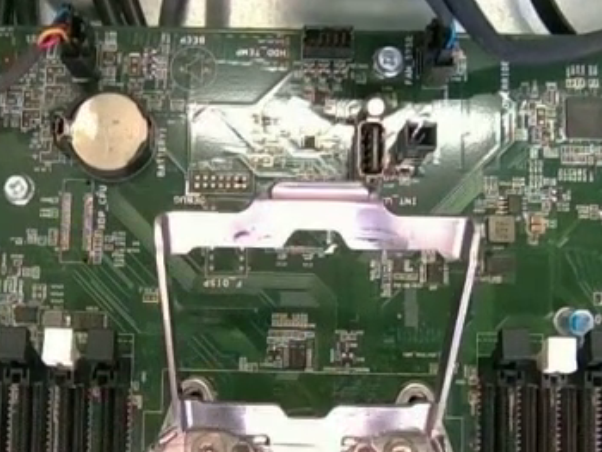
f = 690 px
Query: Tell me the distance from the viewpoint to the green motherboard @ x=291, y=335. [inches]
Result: About 6.7 in from the camera.
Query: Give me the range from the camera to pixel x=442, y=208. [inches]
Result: Estimated at 7.0 in.
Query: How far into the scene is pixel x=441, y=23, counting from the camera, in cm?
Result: Its depth is about 16.7 cm.
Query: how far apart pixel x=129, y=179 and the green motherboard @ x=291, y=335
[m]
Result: They're about 0.058 m apart.
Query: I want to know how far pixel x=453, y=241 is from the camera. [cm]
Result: Looks like 17.6 cm.
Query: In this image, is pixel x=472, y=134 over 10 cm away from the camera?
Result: Yes
